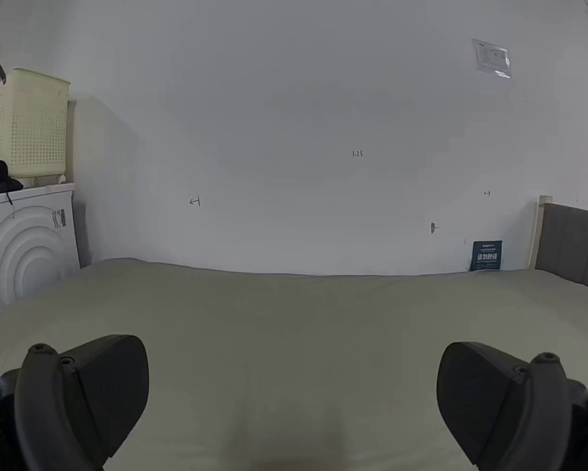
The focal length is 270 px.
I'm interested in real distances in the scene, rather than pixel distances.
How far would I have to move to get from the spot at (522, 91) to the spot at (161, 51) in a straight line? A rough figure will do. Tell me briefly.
Estimated: 168 cm.
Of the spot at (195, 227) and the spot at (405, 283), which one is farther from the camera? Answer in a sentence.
The spot at (195, 227) is farther.
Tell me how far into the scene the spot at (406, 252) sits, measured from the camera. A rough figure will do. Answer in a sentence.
That's 106 cm.
